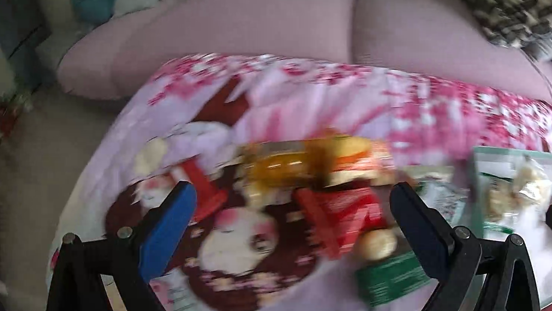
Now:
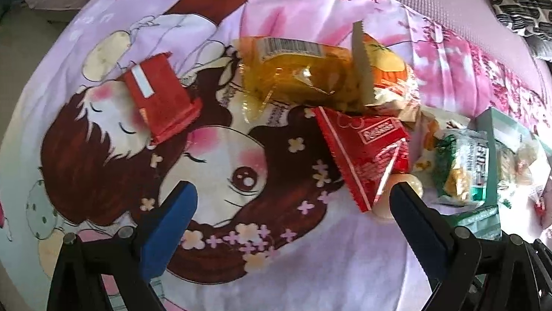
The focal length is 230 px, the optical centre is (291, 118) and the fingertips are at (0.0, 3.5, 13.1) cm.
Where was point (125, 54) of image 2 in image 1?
[165, 156]
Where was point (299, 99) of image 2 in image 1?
[295, 183]
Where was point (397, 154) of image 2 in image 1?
[363, 217]
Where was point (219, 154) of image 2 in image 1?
[240, 226]
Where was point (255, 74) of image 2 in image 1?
[257, 170]
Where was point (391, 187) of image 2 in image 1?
[364, 241]
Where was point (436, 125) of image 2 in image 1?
[412, 182]
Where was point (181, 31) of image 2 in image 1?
[205, 137]
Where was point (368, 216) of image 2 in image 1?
[352, 265]
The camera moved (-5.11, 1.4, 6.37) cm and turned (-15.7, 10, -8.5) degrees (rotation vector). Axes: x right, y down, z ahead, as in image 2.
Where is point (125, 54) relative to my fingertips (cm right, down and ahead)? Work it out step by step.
Same point in image 1: (165, 156)
Lens distortion: too large to triangulate
Depth by eye ≈ 17.8 cm
Right of the camera ≈ -16.5 cm
Down from the camera ≈ -6.4 cm
Offset = (right, down, depth) − fingertips = (-16.5, -6.4, 17.8) − (0.0, 3.5, 13.1) = (-16.5, -9.9, 4.7) cm
Is that point where the fingertips would close? no
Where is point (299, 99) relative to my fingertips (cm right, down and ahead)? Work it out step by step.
Same point in image 1: (295, 183)
Lens distortion: small
With the camera's turn undone = (295, 183) rotated by (15.7, -10, 8.5) degrees = (250, 116)
Parallax in x = 250 − 299 = -49 px
Pixels from centre = 250 − 291 = -41 px
Depth = (focal length × move right − pixels from centre × move ahead) ÷ parallax = (230 × (-5.11) − (-41) × 6.37) ÷ (-49) = (-1175.3 − (-261.17)) ÷ (-49) = -914.13 ÷ (-49) = 18.7 cm
Right of the camera = (x − centre x) × depth ÷ focal length = (299 − 291) × 18.7 ÷ 230 = 0.7 cm
Down from the camera = (y − centre y) × depth ÷ focal length = (99 − 118) × 18.7 ÷ 230 = -1.5 cm
Offset = (right, down, depth) − fingertips = (0.7, -1.5, 18.7) − (0.0, 3.5, 13.1) = (0.7, -5.0, 5.6) cm
Is that point where the fingertips would close? no
